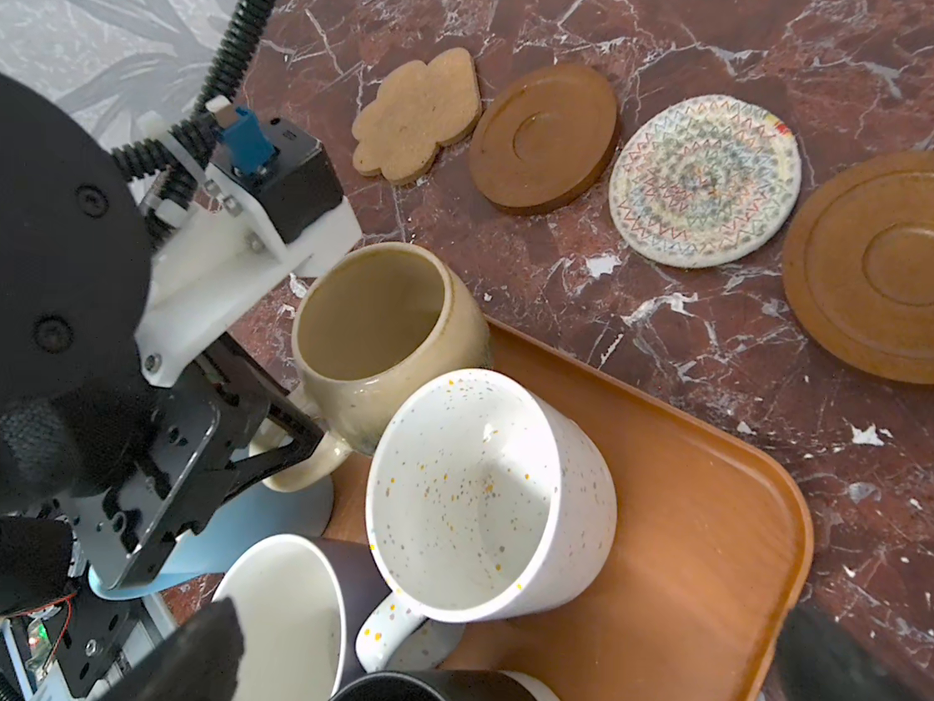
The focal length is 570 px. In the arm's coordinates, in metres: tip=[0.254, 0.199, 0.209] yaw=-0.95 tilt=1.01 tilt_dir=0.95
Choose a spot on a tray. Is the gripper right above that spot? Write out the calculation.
Tray: at (651, 655)
Where the gripper would land: (693, 613)
Gap right in the picture ≈ -0.020 m
Gap up in the picture ≈ -0.016 m
Picture right, in the arm's axes = (cos(yaw), sin(yaw)) = (cos(-0.95), sin(-0.95)) = (0.582, -0.813)
Picture up, in the arm's axes = (-sin(yaw), cos(yaw)) = (0.813, 0.582)
Move = gap right × picture right + gap up × picture up = -0.020 × (0.582, -0.813) + (-0.016) × (0.813, 0.582) = (-0.025, 0.007) m
New position = tip + move = (0.254, 0.199) + (-0.025, 0.007) = (0.229, 0.206) m
Distance to move = √((-0.025)² + 0.007²) = 0.026 m
Lined up (within 0.02 m)? 0.026 ≥ 0.02, so no
